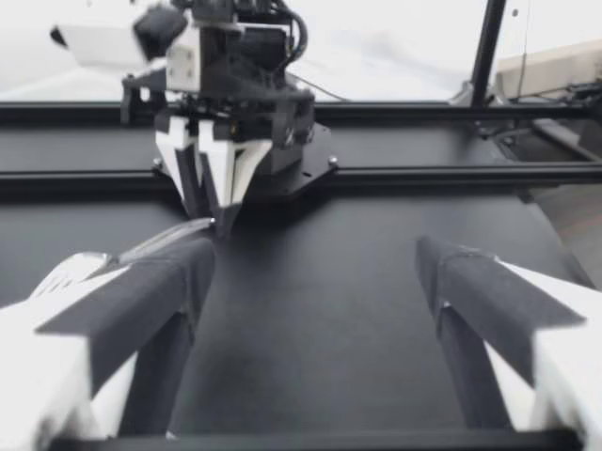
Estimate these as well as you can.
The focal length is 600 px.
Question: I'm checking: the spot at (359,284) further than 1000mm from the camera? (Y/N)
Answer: N

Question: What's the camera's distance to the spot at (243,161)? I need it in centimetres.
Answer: 45.6cm

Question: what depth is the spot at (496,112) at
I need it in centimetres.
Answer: 77.9cm

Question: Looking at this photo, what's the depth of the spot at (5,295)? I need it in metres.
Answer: 0.487m

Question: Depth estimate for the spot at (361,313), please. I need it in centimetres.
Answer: 49.2cm

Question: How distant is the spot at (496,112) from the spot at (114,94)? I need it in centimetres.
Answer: 50.4cm

